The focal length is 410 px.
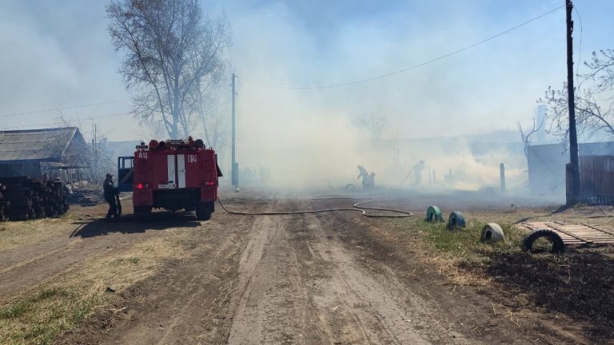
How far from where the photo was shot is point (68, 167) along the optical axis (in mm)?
25609

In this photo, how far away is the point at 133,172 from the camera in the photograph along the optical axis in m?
14.5

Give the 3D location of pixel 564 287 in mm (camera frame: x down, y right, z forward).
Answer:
(1542, 3442, 5504)

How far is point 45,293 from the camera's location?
575 centimetres

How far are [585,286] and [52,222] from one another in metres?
14.8

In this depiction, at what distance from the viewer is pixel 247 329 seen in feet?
15.4

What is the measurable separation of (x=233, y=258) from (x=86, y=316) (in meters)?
3.86

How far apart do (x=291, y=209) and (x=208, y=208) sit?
156 inches

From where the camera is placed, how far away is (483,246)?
8.02m

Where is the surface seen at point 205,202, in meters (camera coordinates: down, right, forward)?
(1.03, -3.52, 14.23)

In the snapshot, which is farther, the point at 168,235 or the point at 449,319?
the point at 168,235

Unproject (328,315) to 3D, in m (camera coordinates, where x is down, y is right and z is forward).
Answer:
(1.77, 0.27, 5.09)

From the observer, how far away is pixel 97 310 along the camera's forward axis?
5078 millimetres

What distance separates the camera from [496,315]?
478 centimetres

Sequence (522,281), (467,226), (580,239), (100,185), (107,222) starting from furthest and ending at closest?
(100,185)
(107,222)
(467,226)
(580,239)
(522,281)

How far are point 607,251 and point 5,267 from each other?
11108 mm

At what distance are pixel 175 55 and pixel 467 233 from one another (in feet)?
95.7

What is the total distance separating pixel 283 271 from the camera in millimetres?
7348

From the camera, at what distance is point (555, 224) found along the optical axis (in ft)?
33.7

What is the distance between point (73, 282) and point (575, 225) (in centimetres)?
1077

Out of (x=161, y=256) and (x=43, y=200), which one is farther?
(x=43, y=200)

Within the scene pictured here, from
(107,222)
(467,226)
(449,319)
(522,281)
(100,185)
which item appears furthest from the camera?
(100,185)

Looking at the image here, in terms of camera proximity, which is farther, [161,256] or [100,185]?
[100,185]
